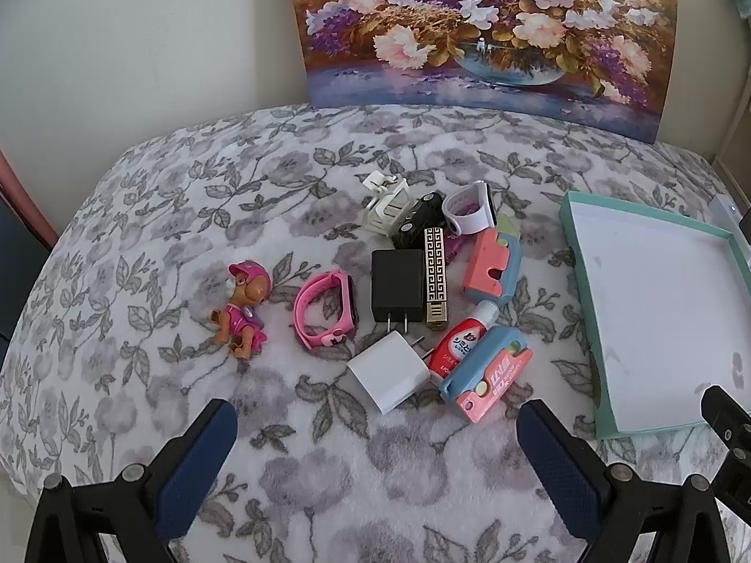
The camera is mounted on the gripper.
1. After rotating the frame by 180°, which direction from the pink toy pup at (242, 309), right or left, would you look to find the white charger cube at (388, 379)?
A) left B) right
A)
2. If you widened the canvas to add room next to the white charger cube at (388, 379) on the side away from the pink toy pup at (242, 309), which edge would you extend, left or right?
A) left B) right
B)
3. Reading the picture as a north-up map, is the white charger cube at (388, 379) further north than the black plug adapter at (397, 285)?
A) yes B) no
B)
